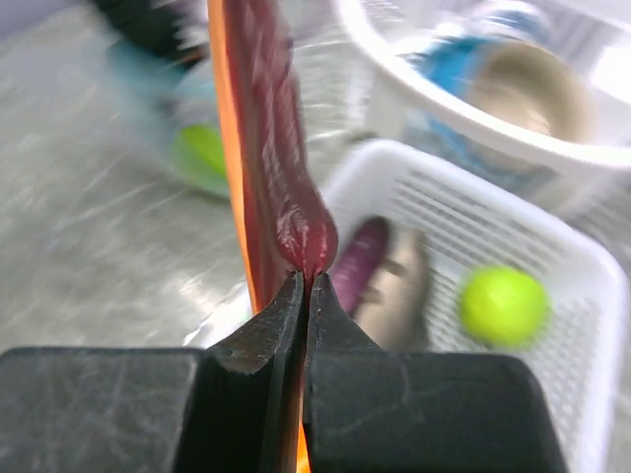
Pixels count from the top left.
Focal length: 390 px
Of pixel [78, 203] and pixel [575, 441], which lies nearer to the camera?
pixel [575, 441]
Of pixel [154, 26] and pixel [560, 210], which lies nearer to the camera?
pixel [154, 26]
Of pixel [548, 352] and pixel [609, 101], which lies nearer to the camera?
pixel [548, 352]
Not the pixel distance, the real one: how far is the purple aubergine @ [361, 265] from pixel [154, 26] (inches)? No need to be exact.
12in
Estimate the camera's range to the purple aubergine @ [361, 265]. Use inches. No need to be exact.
15in
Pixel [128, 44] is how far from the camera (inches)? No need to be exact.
15in
